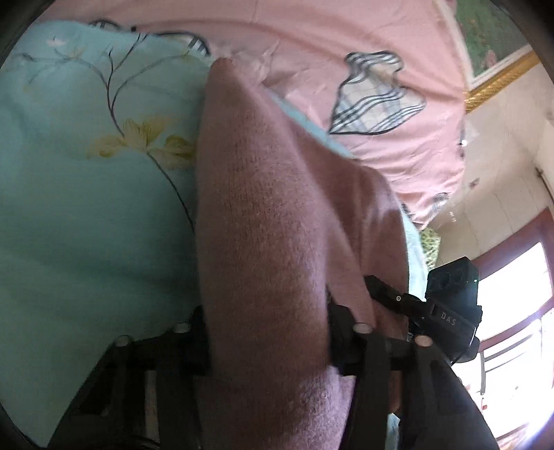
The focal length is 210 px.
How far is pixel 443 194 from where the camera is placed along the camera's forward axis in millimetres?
592

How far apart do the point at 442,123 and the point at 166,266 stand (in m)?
0.587

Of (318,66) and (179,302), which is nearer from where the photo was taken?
(179,302)

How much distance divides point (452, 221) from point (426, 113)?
5.534ft

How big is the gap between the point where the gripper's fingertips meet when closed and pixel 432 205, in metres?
0.763

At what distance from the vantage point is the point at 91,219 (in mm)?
71

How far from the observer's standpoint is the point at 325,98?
0.240m

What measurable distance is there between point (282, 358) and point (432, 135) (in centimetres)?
54.5

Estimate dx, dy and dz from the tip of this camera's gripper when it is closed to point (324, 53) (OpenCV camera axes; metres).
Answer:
(0.059, -0.240, 0.046)

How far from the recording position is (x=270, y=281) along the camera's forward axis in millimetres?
75

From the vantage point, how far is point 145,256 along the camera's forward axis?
0.285 ft

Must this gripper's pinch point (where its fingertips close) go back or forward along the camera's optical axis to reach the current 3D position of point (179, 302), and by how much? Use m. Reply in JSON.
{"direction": "back", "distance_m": 0.036}

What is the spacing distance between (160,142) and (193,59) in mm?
129

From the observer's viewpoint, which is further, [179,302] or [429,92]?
[429,92]

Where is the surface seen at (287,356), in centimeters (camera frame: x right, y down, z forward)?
(0.5, 4.3, 6.6)

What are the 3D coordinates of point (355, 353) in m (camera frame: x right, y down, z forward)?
(0.032, 0.047, 0.069)

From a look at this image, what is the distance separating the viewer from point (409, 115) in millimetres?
288

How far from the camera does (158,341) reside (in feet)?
0.209

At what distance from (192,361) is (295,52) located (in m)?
0.274

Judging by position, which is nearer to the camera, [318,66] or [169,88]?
[169,88]

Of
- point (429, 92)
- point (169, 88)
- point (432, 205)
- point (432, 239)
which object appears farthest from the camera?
point (432, 239)

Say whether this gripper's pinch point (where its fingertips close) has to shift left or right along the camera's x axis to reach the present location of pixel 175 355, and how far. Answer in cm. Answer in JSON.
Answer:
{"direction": "left", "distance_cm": 3.3}

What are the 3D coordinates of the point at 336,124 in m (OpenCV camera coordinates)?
(0.095, -0.163, 0.283)

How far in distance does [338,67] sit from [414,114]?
0.680 ft

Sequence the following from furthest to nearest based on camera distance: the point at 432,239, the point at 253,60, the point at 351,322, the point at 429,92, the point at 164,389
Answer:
1. the point at 432,239
2. the point at 429,92
3. the point at 253,60
4. the point at 351,322
5. the point at 164,389

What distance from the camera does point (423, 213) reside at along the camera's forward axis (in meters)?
0.613

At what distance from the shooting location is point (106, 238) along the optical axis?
7.4cm
